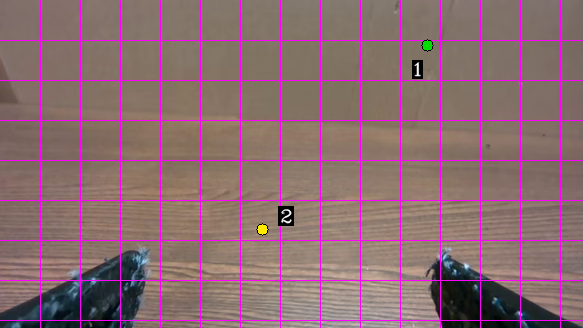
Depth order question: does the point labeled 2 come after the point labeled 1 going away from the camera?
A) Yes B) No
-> B) No
